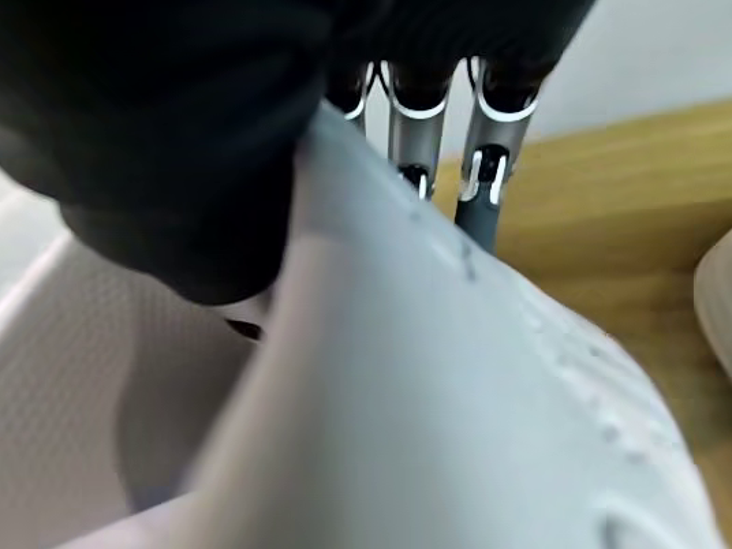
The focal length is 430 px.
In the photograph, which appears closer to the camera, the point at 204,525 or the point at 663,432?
the point at 204,525

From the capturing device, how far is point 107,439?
3.26 inches

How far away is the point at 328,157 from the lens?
6.8 cm

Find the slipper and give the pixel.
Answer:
(454, 418)

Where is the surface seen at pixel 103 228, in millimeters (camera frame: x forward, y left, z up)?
(60, 38, 7)

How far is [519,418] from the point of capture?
6.7 centimetres

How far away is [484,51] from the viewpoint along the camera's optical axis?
0.074 meters

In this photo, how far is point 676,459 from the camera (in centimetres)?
9.7

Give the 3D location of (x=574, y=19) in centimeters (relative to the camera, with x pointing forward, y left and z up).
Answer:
(6.9, -3.1, 3.8)

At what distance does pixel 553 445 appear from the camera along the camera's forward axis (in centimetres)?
6.7

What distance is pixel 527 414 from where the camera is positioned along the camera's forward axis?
6.9 centimetres

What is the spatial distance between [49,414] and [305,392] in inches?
2.56

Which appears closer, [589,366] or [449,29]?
[449,29]

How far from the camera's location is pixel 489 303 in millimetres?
79

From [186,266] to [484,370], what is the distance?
0.161ft

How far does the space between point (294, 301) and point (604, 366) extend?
0.275ft

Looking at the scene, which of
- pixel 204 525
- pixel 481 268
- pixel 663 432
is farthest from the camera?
pixel 663 432

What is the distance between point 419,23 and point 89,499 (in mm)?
104
